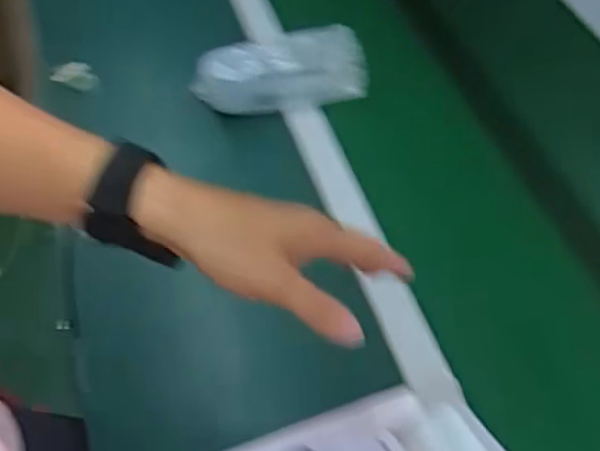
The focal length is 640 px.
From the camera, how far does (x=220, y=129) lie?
2.832 ft

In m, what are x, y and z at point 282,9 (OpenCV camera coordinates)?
(-0.042, -0.501, 1.490)

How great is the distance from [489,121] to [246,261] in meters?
0.533

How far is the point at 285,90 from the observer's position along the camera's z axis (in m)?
0.820

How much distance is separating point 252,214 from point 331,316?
0.076m

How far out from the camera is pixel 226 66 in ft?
2.625

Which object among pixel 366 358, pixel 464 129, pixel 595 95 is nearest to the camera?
pixel 366 358

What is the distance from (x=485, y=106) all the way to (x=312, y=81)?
21.8cm

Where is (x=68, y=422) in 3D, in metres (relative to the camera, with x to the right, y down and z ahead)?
(-0.240, 0.203, 0.665)

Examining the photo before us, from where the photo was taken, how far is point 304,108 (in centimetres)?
83.4

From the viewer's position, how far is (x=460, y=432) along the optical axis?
1.695ft

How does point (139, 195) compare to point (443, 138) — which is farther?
point (443, 138)

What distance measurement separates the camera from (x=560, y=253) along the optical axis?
772mm

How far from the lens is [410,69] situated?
2.677ft

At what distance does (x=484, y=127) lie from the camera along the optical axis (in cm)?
80.9

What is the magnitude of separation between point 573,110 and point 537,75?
0.058m

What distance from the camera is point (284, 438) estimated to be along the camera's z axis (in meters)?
0.524

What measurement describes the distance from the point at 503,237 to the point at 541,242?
47 millimetres

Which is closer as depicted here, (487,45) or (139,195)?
(139,195)

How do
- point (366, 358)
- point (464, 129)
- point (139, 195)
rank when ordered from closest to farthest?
1. point (139, 195)
2. point (366, 358)
3. point (464, 129)

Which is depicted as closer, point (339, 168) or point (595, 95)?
point (595, 95)

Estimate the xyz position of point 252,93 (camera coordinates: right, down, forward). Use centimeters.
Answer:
(-6.1, -16.7, 81.5)

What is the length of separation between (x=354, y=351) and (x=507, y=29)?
0.426 metres
